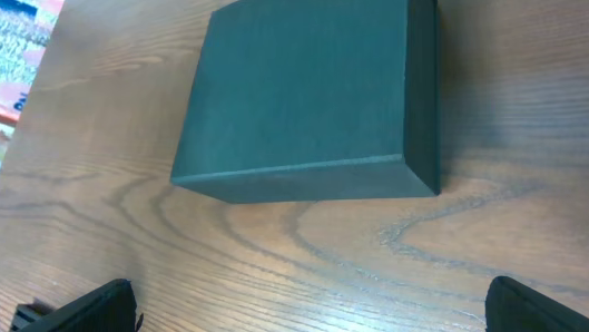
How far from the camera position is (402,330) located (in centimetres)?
25.3

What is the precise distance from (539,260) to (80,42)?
869 millimetres

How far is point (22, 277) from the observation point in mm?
597

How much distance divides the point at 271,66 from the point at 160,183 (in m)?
0.258

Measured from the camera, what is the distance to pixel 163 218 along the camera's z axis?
0.441 meters

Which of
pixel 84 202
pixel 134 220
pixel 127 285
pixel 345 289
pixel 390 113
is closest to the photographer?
pixel 127 285

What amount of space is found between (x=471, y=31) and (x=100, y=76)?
0.618m

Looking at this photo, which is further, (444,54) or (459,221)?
(444,54)

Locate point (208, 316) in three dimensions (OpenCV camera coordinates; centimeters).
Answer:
(-8.5, 14.9, 35.5)

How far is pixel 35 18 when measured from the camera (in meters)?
1.055

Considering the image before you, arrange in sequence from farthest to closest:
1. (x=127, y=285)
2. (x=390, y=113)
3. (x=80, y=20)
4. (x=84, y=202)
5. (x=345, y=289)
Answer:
1. (x=80, y=20)
2. (x=84, y=202)
3. (x=345, y=289)
4. (x=390, y=113)
5. (x=127, y=285)

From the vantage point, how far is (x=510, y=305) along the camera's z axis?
80 millimetres

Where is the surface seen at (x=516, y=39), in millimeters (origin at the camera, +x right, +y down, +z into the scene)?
(169, -97, 271)

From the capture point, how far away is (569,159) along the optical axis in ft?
0.748

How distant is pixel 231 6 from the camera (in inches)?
13.52

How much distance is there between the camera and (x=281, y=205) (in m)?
0.347

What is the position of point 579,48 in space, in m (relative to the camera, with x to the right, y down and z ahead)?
(0.198, -0.082, 0.245)

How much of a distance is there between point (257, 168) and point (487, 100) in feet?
0.589

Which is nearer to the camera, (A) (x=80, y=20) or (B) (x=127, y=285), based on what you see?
(B) (x=127, y=285)

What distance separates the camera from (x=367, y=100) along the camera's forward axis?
0.218 metres

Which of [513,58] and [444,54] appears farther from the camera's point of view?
[444,54]

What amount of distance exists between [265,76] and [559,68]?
0.211 meters

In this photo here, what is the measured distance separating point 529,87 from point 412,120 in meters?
0.110
